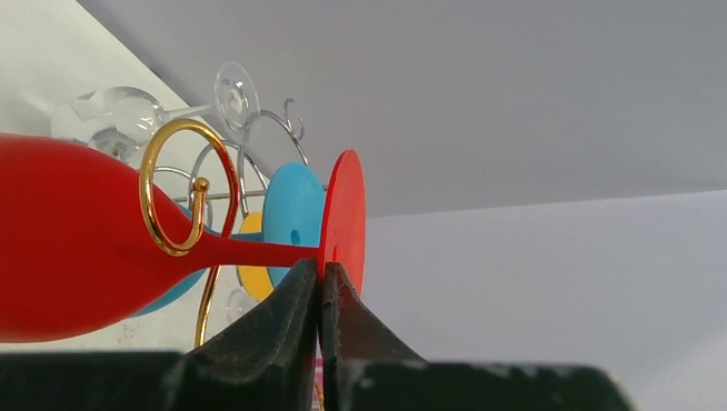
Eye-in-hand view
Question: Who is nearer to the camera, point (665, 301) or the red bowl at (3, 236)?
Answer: the red bowl at (3, 236)

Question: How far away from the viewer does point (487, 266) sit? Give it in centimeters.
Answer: 108.0 cm

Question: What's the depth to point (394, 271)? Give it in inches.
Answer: 44.5 in

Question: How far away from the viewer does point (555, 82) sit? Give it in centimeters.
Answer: 67.9 cm

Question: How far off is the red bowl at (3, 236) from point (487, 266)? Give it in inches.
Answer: 40.3 in

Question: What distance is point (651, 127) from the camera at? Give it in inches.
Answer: 30.6 in

